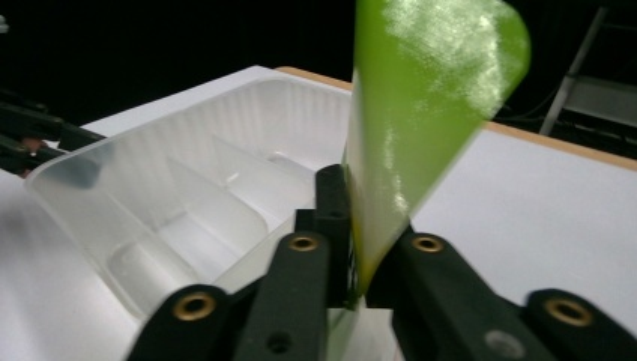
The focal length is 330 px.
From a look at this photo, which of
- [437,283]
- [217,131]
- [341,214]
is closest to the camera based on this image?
[437,283]

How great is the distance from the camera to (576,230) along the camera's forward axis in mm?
282

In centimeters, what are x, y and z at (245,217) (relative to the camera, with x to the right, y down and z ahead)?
(-5.3, 2.7, 23.9)

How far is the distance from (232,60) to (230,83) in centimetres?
93.0

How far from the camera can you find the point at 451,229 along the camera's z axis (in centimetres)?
28.7

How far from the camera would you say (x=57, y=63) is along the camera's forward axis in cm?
88.7

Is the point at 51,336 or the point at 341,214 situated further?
the point at 51,336

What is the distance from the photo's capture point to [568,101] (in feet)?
4.63

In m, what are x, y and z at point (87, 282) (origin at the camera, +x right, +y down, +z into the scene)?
(-0.180, 0.079, 0.253)

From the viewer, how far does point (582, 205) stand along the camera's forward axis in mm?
307

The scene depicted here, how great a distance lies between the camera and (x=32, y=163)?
0.23 metres

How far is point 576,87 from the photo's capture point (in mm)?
1375

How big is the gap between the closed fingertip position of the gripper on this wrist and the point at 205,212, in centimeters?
20.5

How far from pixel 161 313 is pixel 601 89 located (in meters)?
1.77

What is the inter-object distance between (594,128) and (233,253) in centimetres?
198.4

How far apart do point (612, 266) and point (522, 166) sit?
0.14m

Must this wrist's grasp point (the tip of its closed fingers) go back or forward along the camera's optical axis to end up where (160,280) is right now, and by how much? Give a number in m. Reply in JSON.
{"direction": "forward", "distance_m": 0.138}

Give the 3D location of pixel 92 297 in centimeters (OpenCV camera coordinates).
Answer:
(-16.8, 8.7, 24.2)

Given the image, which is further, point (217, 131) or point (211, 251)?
point (217, 131)

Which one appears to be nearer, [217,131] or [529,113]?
[217,131]

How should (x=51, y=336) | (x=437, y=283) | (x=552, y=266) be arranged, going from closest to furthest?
1. (x=437, y=283)
2. (x=51, y=336)
3. (x=552, y=266)

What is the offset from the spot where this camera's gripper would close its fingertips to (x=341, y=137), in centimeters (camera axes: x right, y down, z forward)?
(1.5, -4.8, 20.8)

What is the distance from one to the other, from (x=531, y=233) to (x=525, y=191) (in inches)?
2.39

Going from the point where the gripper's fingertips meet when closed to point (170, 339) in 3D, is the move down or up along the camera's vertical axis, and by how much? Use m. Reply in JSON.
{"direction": "down", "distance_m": 0.018}

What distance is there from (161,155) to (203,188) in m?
0.05

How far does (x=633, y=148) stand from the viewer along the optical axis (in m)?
1.56

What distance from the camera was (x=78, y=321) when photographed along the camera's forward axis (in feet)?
0.75
